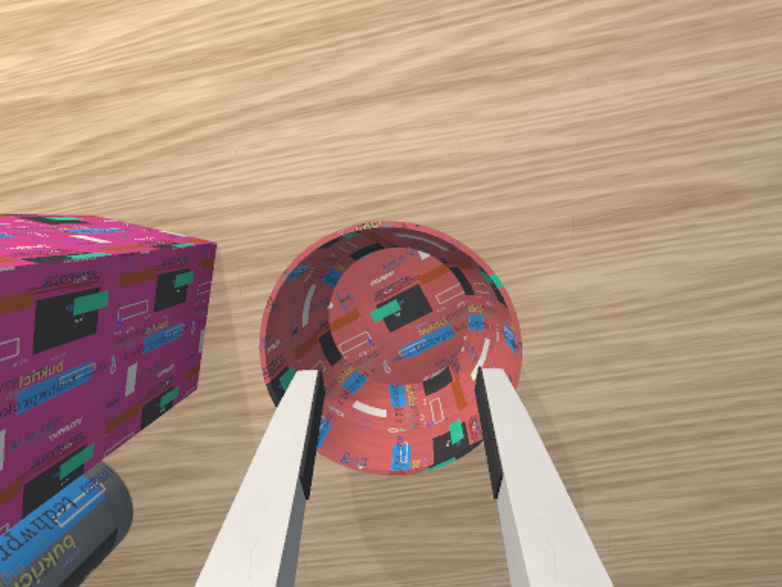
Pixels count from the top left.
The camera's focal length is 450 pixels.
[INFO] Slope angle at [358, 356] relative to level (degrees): 0
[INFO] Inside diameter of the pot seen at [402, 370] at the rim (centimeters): 10.6
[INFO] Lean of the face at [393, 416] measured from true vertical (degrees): 13
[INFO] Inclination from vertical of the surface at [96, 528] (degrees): 0
